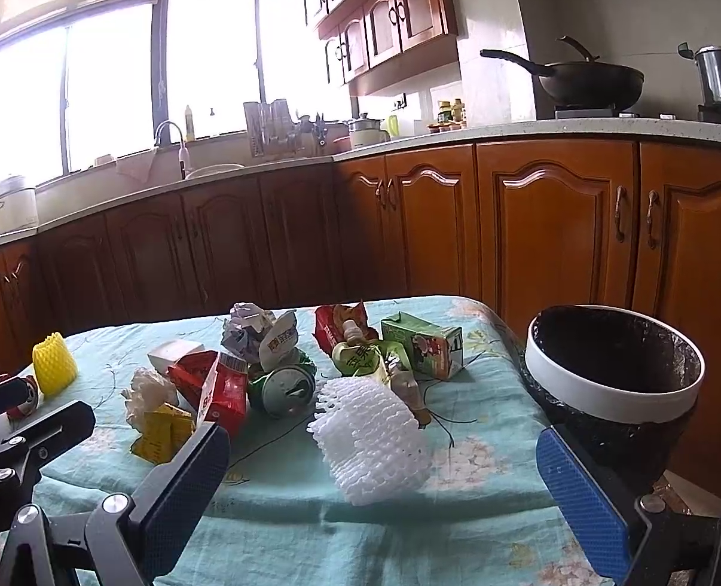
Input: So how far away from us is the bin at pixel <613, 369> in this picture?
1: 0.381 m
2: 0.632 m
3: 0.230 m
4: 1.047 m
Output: 1: 0.381 m
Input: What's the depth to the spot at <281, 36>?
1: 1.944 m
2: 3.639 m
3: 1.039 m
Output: 1: 1.944 m
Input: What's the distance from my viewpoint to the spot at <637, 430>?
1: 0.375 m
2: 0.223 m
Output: 2: 0.223 m
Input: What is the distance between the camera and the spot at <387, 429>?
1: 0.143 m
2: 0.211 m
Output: 2: 0.211 m
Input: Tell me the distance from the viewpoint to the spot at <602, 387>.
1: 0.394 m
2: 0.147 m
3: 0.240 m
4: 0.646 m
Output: 3: 0.240 m
